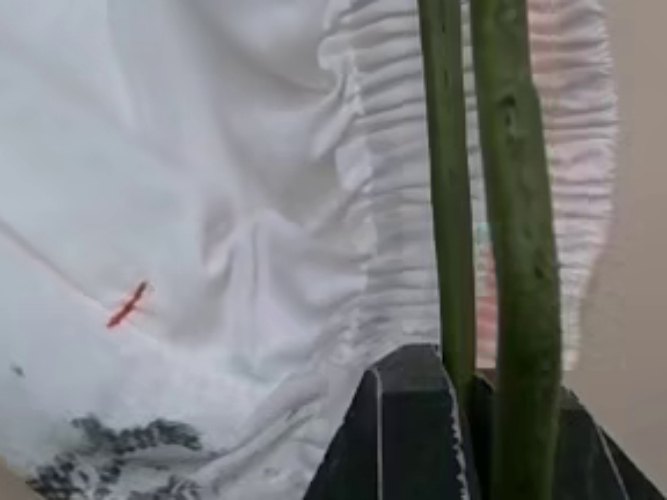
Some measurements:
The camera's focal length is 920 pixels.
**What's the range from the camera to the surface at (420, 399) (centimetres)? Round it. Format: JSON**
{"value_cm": 8}

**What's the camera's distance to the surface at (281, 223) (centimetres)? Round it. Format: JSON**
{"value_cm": 14}

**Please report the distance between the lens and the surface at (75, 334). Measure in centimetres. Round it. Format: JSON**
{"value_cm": 14}

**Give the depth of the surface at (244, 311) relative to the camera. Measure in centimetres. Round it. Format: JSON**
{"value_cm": 14}

